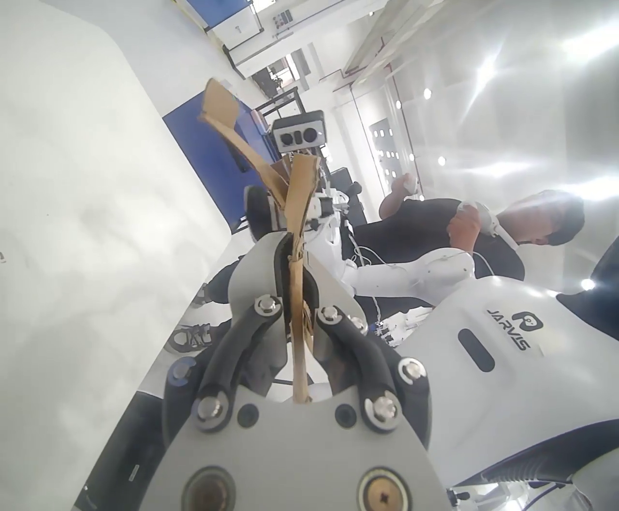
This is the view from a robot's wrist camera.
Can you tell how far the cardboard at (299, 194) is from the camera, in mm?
125 millimeters
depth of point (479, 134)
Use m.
4.741 meters
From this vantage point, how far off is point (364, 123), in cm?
677.2 centimeters
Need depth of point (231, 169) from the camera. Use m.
0.769 meters
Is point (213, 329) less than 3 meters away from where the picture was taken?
yep
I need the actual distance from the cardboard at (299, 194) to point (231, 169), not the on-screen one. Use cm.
73.0 centimeters
